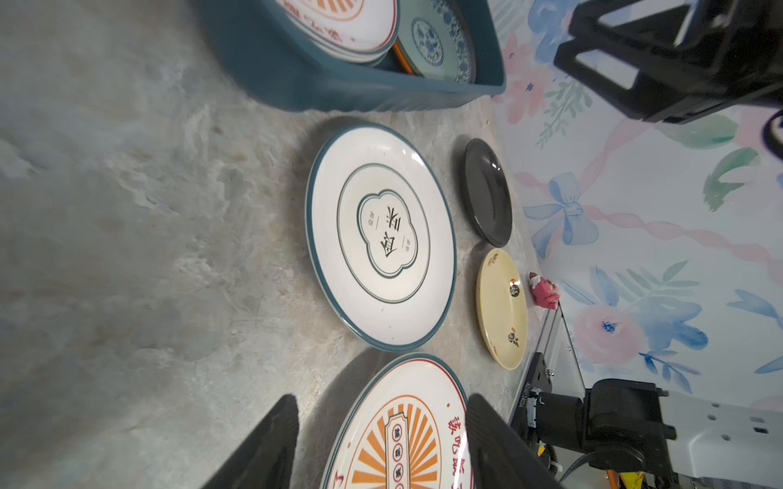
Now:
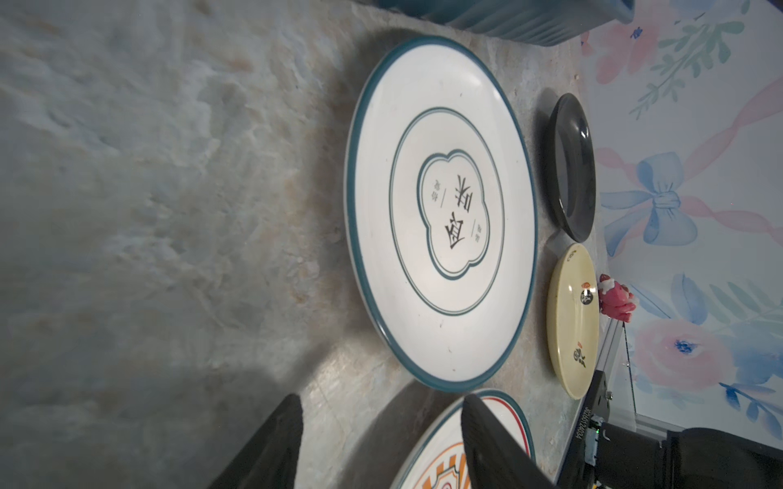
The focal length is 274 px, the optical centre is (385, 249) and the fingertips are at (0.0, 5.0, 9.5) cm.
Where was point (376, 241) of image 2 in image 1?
[330, 254]
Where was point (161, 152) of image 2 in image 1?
[199, 211]
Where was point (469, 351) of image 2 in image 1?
[405, 326]
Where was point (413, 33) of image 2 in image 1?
[347, 120]
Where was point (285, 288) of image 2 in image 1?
[272, 286]
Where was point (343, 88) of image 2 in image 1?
[302, 160]
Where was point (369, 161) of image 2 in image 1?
[321, 204]
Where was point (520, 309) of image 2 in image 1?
[445, 297]
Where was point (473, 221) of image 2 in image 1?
[402, 236]
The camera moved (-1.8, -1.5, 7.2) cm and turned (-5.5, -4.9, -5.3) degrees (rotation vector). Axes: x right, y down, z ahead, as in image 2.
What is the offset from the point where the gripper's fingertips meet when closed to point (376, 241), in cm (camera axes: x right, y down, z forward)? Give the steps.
Same point in image 1: (330, 254)
Lens distortion: small
Corrected for the turn = (330, 254) rotated by (5.5, 4.9, 5.3) degrees = (355, 224)
Shift in x = 355 - 376 = -21 px
Pixels from centre = 355 - 385 = -30 px
Depth = (focal length * move right - pixels from centre * move ahead) / shift = (274 * (-1.8) - (-30) * 7.2) / (-21) = (-493.2 - (-216)) / (-21) = -277.2 / (-21) = 13.2 cm
Right of the camera = (x - centre x) * depth / focal length = (376 - 385) * 13.2 / 274 = -0.4 cm
Down from the camera = (y - centre y) * depth / focal length = (241 - 249) * 13.2 / 274 = -0.4 cm
From the fingertips = (right, down, depth) - fingertips = (-0.4, -0.4, 13.2) - (0.0, 5.0, 9.5) = (-0.4, -5.4, 3.7) cm
Is that point where the fingertips would close? no
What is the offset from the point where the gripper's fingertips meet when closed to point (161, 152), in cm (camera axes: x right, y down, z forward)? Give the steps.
Same point in image 1: (199, 211)
Lens distortion: small
Corrected for the turn = (199, 211) rotated by (5.5, 4.9, 5.3) degrees = (233, 171)
Shift in x = 233 - 161 = 72 px
Pixels from centre = 233 - 385 = -152 px
Depth = (focal length * move right - pixels from centre * move ahead) / shift = (274 * (-1.8) - (-152) * 7.2) / 72 = (-493.2 - (-1094.4)) / 72 = 601.2 / 72 = 8.4 cm
Right of the camera = (x - centre x) * depth / focal length = (161 - 385) * 8.4 / 274 = -6.9 cm
Down from the camera = (y - centre y) * depth / focal length = (152 - 249) * 8.4 / 274 = -3.0 cm
From the fingertips = (right, down, depth) - fingertips = (-6.9, -3.0, 8.4) - (0.0, 5.0, 9.5) = (-6.9, -8.0, -1.1) cm
Is that point where the fingertips would close? no
